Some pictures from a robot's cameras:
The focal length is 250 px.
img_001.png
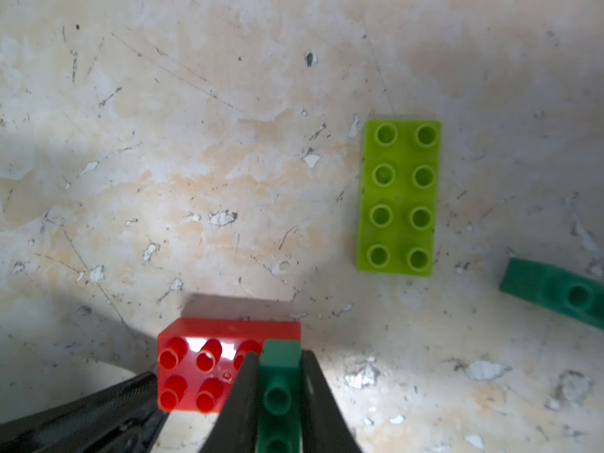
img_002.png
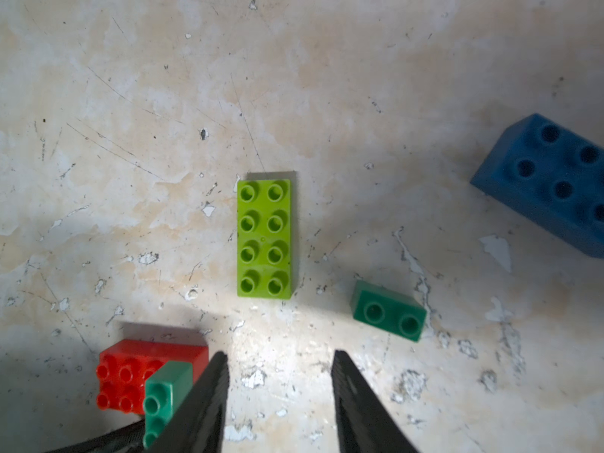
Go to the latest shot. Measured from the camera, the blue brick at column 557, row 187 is 11 centimeters away.
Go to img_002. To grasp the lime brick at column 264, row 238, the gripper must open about 3 centimeters.
